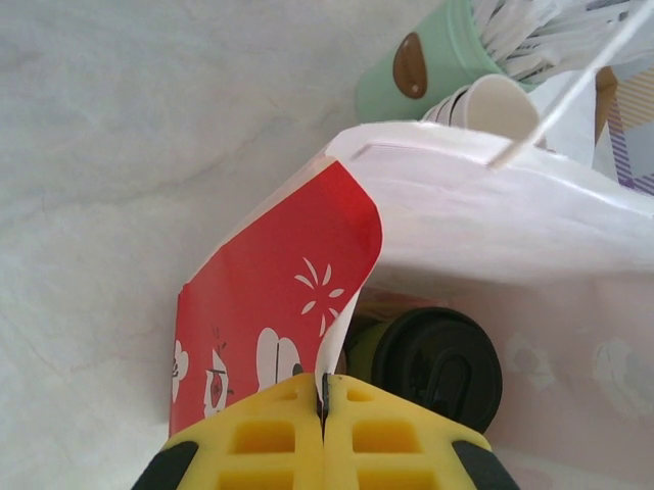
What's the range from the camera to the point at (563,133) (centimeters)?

Maybe 51.1 cm.

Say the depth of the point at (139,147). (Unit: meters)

The point at (139,147) sits about 0.324 m away.

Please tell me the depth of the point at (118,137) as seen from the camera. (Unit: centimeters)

About 31.8 cm from the camera.

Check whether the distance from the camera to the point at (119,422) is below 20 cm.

No.

